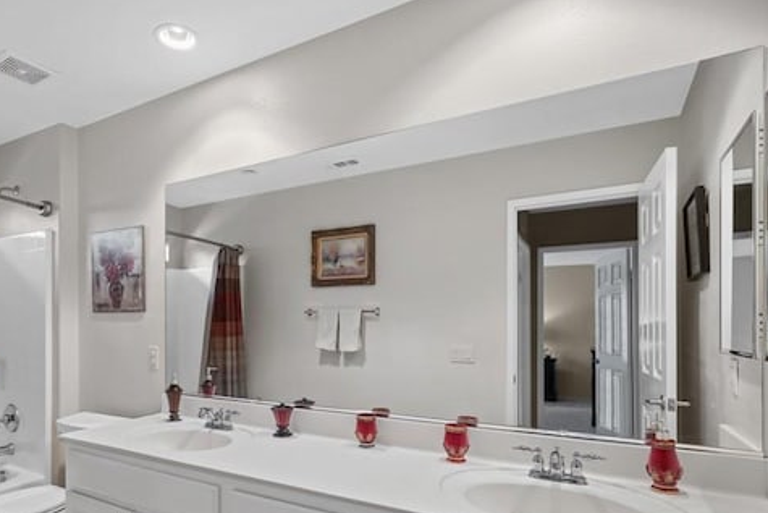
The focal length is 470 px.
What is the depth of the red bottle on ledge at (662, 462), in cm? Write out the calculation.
Edge pixels: (664, 432), (664, 492)
Actual size ≈ 15.8 cm
Size in pixels = 492 - 432 = 60 px
Depth = focal length * actual size / size in pixels = 470 * 15.8 / 60 = 123.8 cm
